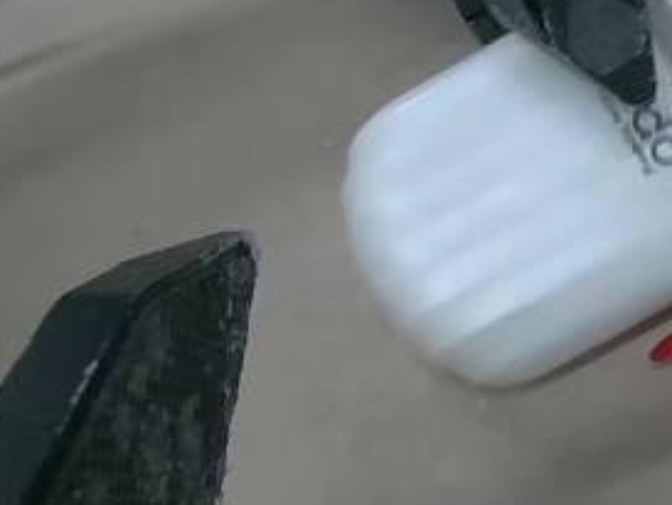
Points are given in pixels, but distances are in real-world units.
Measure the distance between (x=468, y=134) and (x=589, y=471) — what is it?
0.220ft

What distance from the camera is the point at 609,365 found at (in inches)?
7.44

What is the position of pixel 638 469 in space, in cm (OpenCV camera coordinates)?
(5.6, 4.0, 17.7)

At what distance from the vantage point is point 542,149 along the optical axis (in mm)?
172

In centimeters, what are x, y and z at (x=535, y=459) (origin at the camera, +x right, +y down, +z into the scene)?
(3.8, 3.9, 18.5)

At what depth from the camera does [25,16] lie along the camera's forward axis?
1.043 ft

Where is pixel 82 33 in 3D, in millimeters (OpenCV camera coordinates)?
(-75, -67, 305)

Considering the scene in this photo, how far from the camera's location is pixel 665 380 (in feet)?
0.601

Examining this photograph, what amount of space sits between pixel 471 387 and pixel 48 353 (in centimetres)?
13.3

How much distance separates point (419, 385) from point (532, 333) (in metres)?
0.036

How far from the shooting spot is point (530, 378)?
18.2cm

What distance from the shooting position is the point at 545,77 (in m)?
0.175

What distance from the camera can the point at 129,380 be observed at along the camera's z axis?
7.4 centimetres

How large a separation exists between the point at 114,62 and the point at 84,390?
23.8cm

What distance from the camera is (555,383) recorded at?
7.51 inches

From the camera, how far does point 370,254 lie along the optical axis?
0.602 ft
